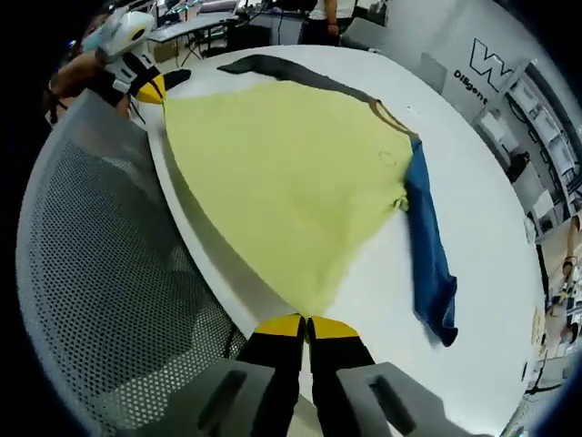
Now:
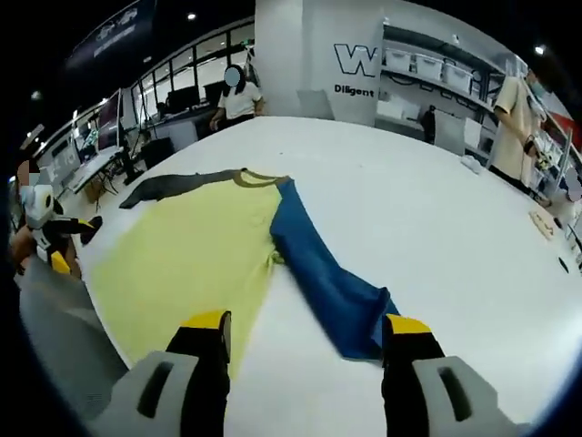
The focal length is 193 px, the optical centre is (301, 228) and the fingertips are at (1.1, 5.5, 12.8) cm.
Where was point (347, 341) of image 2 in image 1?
[423, 303]
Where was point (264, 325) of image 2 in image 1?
[368, 257]
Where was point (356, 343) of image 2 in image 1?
[428, 311]
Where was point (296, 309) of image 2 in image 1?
[400, 255]
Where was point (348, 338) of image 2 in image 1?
[425, 303]
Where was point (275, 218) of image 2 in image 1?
[408, 167]
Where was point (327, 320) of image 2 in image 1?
[419, 277]
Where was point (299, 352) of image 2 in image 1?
[390, 293]
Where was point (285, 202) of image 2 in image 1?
[416, 159]
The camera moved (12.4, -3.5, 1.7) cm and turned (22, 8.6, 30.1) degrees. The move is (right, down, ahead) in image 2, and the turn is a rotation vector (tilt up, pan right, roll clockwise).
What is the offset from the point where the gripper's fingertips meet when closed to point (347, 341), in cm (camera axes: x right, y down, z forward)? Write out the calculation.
Same point in image 1: (423, 303)
Lens distortion: too large to triangulate
Depth by eye ≈ 16.8 cm
Right of the camera ≈ 4.7 cm
Down from the camera ≈ 11.6 cm
Offset = (right, down, depth) − fingertips = (4.7, 11.6, 16.8) − (1.1, 5.5, 12.8) = (3.6, 6.1, 4.0) cm
If I closed now, would that point be between the fingertips? no
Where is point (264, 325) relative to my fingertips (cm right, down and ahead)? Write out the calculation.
Same point in image 1: (368, 257)
Lens distortion: too large to triangulate
Depth by eye ≈ 18.7 cm
Right of the camera ≈ -4.1 cm
Down from the camera ≈ 10.5 cm
Offset = (right, down, depth) − fingertips = (-4.1, 10.5, 18.7) − (1.1, 5.5, 12.8) = (-5.2, 5.0, 5.9) cm
If I closed now, would that point be between the fingertips? no
